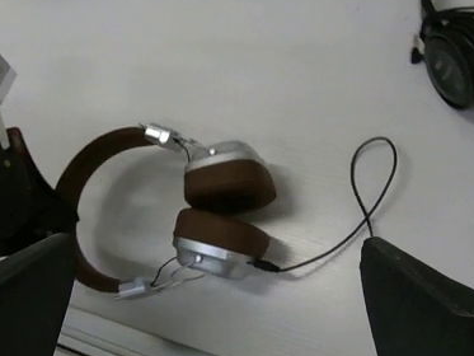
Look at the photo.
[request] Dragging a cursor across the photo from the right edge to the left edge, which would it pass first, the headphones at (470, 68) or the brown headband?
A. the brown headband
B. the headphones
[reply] B
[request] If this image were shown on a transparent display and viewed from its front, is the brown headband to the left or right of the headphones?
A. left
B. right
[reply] A
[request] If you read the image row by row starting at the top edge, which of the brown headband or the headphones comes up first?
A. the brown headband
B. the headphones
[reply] B
